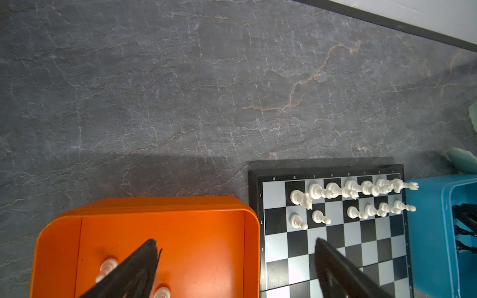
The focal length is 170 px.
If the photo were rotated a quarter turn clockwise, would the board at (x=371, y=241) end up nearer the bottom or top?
bottom
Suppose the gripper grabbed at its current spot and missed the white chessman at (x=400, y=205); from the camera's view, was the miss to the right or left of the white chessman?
left
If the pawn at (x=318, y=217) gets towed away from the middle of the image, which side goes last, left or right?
left
